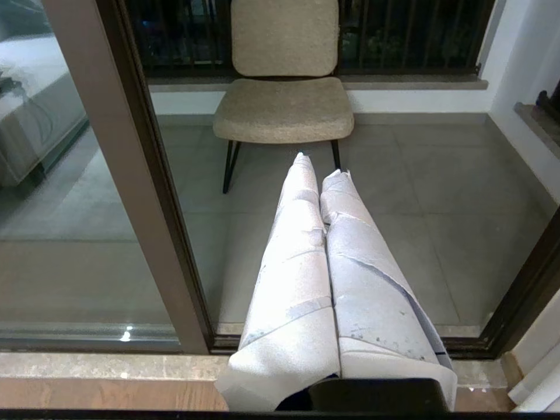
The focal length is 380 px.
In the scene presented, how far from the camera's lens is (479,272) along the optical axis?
1452 millimetres

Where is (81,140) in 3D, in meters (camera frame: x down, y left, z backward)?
(-0.120, 0.344, -0.662)

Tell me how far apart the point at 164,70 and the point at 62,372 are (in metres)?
1.713

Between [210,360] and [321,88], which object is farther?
[321,88]

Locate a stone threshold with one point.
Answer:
(58, 364)

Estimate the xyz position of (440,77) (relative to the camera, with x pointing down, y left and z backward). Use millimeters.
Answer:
(-738, -898, -2090)

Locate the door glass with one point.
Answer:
(379,221)

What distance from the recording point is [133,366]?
1.167 m

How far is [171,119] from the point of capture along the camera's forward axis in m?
2.290

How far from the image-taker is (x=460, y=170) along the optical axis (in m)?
1.883

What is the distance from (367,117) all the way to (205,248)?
1.256 metres

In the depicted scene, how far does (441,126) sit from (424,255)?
0.976 meters

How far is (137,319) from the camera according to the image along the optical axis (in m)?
1.114

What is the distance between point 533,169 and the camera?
176.1 centimetres

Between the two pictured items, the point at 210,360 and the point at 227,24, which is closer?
the point at 210,360

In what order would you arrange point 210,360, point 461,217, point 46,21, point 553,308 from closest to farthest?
point 46,21, point 553,308, point 210,360, point 461,217

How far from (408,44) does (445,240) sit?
1.131m

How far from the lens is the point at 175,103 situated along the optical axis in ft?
7.394

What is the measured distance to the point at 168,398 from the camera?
1.111m
